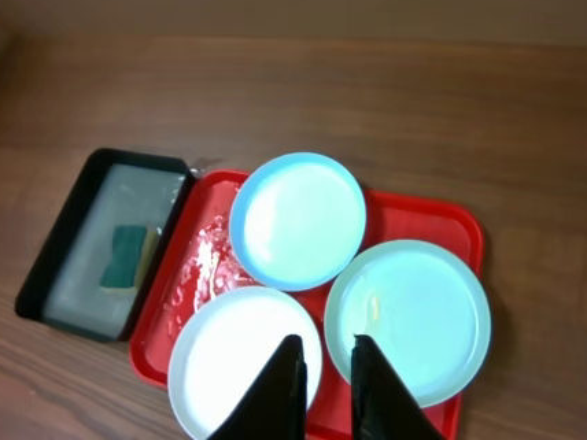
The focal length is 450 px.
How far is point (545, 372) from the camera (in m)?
0.472
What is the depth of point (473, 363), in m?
0.467
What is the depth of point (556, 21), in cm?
60.8
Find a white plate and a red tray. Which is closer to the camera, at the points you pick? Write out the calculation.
White plate: pixel (232, 335), depth ≈ 55.3 cm
Red tray: pixel (199, 270), depth ≈ 61.0 cm
Compare the depths: 55.3 < 61.0
Answer: white plate
